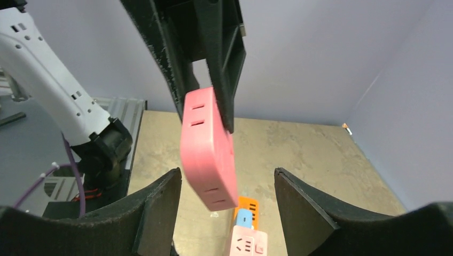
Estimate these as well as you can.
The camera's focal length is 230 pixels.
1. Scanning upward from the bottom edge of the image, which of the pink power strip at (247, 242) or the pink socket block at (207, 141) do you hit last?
The pink socket block
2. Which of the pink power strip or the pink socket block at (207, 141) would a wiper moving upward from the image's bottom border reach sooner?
The pink power strip
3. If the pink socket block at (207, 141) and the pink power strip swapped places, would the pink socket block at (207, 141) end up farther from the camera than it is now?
Yes
